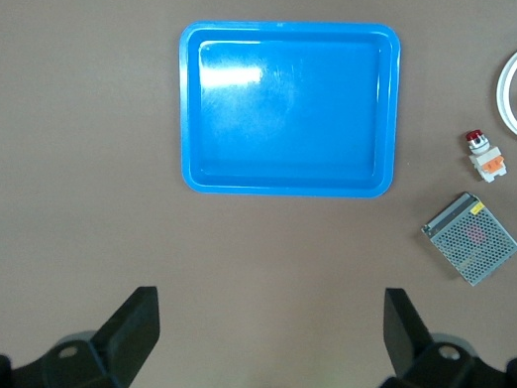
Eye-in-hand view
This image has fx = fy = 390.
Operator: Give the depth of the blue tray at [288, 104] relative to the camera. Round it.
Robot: approximately 61 centimeters
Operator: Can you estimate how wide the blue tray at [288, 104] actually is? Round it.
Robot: approximately 33 centimeters
